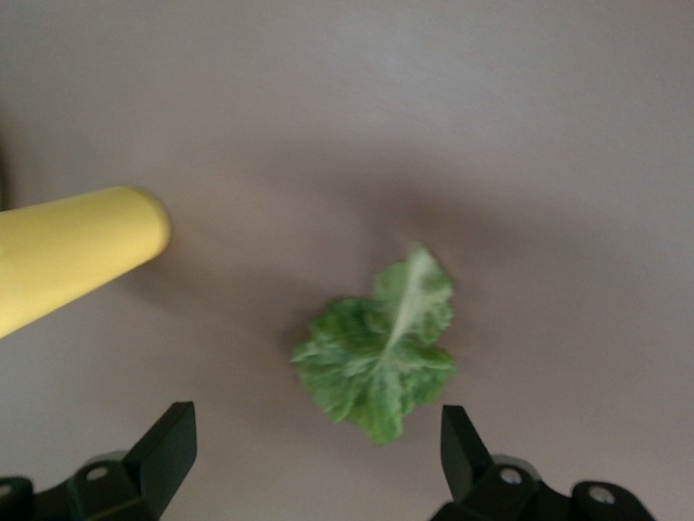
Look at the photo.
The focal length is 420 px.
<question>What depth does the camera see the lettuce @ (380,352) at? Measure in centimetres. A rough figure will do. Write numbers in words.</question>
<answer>Thirty-two centimetres.</answer>
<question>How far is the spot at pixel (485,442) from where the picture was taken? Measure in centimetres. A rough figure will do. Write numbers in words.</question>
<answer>Thirty-five centimetres.</answer>
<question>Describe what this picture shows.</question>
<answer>A crinkly green leaf sits over a plain greyish surface between the black fingers of a gripper, with a smooth yellow rounded object coming in from the left.</answer>
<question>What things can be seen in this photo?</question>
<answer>A green leaf, a smooth yellow object with a rounded end, and two black gripper fingers are in view.</answer>
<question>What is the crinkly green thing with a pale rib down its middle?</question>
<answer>It looks like a lettuce leaf.</answer>
